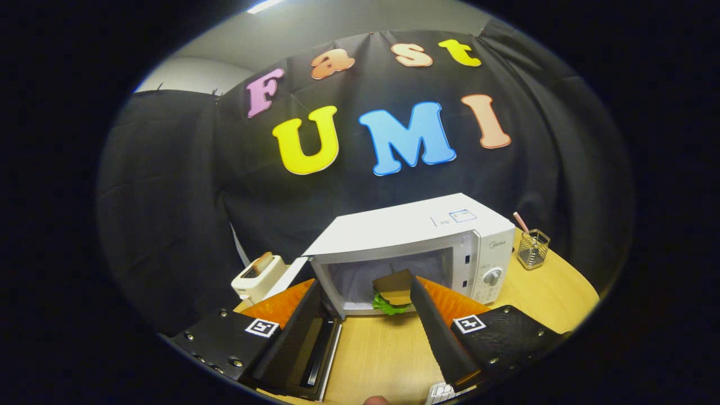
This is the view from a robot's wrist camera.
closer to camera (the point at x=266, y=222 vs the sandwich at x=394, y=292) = The sandwich at x=394, y=292.
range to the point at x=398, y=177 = 0.71 metres.
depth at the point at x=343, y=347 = 0.29 metres.
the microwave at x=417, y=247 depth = 0.28 metres.
